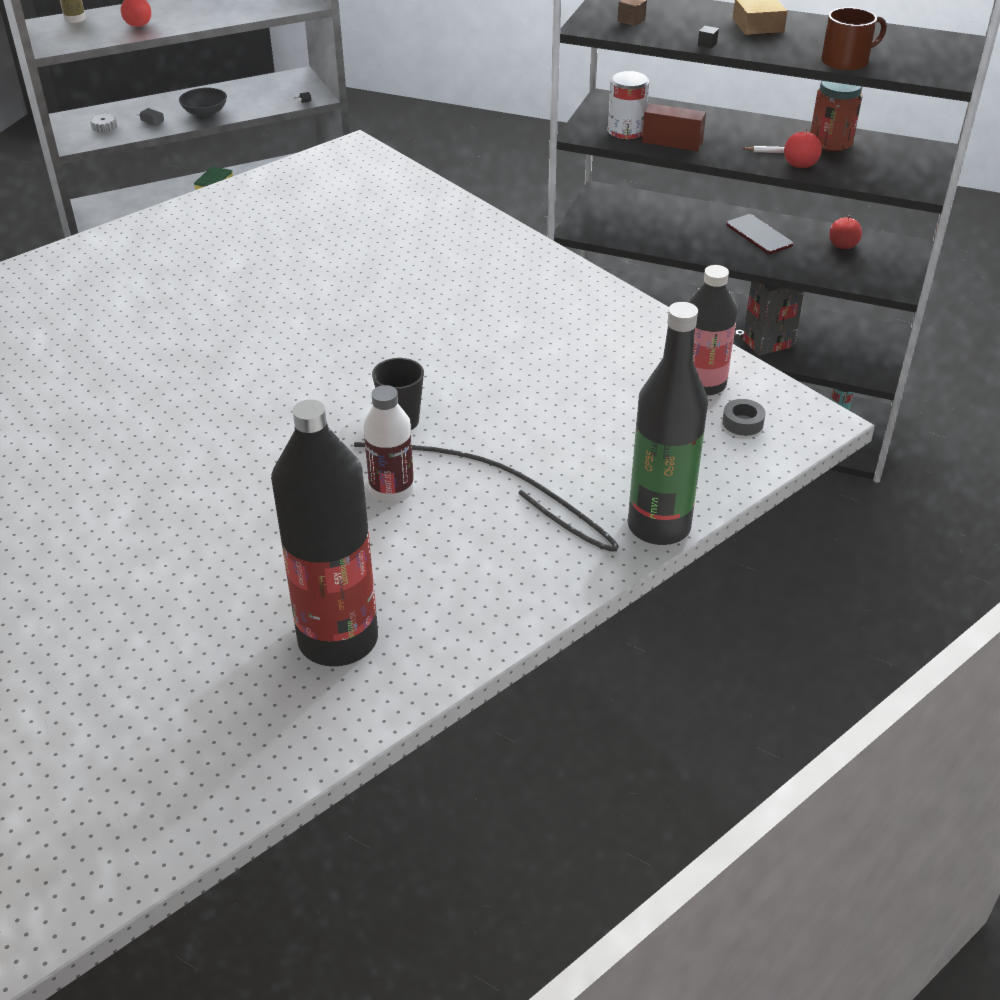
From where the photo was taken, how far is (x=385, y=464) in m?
1.509

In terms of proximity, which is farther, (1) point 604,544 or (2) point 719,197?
(2) point 719,197

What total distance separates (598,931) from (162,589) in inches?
36.22

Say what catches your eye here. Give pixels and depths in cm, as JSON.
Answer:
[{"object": "cup", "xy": [404, 382], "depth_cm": 165.7}]

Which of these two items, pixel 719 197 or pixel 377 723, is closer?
pixel 377 723

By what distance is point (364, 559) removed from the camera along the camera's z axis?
1287 mm

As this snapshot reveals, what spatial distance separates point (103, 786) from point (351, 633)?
28.4 cm

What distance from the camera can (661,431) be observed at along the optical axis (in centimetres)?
138.5

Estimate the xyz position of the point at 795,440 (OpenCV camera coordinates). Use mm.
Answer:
(379, -76, 1638)

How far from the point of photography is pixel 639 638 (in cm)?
239.0

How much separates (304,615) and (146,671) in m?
0.188

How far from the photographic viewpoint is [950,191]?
2264 millimetres

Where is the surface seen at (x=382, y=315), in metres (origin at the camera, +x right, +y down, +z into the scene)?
(-0.170, -0.268, 1.852)

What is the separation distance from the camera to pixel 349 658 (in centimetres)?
135.3

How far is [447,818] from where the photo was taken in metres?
2.097

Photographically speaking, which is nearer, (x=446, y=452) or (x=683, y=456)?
(x=683, y=456)

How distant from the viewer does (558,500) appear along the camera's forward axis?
1546mm

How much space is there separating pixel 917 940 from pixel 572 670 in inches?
33.04
